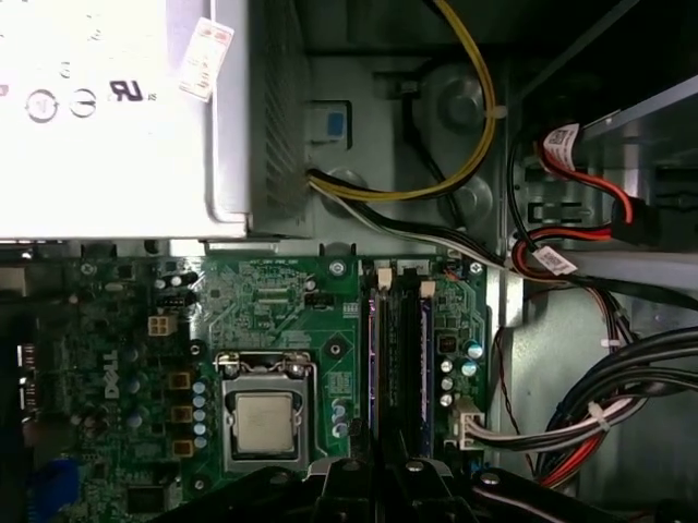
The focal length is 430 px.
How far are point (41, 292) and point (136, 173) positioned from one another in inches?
6.69

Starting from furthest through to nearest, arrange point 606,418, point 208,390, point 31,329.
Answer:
point 208,390 → point 31,329 → point 606,418

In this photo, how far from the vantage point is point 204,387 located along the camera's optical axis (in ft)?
0.733

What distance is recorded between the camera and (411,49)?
22.5cm

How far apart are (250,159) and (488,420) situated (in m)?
0.211

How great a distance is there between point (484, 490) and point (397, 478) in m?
0.019

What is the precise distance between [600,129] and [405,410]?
149 millimetres

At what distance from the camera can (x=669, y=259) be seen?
0.117 m

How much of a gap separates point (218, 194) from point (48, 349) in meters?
0.207

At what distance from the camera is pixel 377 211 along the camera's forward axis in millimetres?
230

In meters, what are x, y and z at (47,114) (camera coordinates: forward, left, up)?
(0.084, 0.059, 0.030)

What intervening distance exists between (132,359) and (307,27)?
0.188 meters

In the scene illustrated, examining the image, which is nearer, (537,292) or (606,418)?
(606,418)

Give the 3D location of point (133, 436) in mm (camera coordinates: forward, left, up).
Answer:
(233, 116, -92)

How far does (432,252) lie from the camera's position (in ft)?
0.761

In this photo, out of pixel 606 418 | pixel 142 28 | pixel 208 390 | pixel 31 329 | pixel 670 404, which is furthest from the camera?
pixel 670 404

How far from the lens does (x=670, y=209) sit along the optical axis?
23.0cm

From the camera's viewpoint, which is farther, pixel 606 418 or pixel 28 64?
pixel 606 418

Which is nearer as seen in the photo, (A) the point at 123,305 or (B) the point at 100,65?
(B) the point at 100,65

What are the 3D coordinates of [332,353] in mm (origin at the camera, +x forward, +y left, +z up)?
(230, 8, -46)

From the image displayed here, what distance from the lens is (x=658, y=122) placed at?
140 mm

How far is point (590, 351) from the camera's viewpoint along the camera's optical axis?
0.247 metres

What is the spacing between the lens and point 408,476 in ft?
0.324
